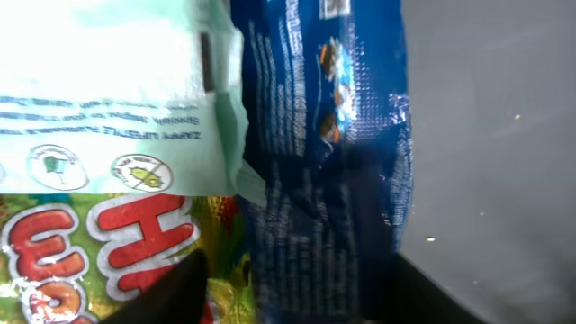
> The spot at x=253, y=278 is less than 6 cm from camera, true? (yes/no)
No.
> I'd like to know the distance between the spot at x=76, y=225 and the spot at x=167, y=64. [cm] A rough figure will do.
6 cm.
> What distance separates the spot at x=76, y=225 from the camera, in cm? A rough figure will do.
9 cm.
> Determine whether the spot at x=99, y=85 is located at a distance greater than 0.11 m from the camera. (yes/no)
No.
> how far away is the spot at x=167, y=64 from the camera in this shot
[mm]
79 mm.
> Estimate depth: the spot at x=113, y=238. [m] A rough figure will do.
0.09 m.
